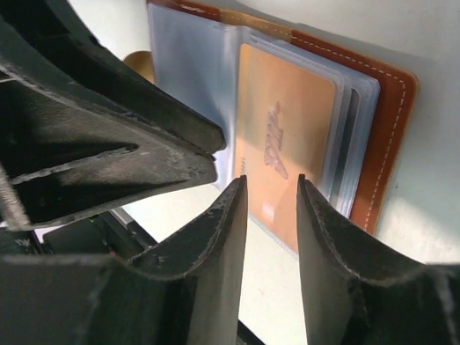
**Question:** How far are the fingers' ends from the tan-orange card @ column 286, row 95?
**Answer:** Roughly 3.7 cm.

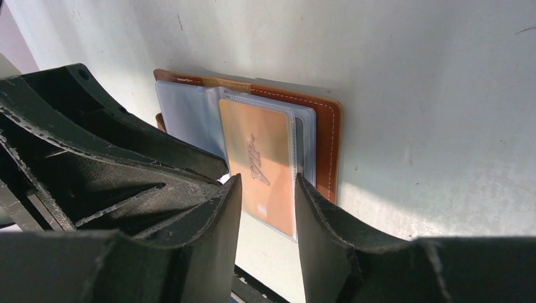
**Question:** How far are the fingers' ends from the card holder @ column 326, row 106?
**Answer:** Roughly 5.1 cm.

